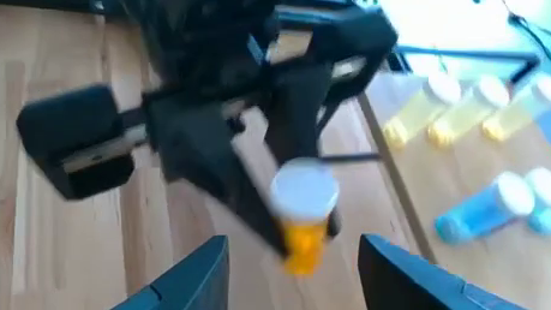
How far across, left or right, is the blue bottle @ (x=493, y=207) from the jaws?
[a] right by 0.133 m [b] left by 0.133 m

a

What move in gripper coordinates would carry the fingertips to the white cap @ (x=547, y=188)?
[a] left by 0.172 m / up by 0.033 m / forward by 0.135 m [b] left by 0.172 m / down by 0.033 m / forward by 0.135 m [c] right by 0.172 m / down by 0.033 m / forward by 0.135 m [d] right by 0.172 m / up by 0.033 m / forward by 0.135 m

c

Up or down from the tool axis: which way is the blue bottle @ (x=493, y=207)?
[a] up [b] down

b

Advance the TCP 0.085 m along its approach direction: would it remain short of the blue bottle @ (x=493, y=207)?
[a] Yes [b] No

a

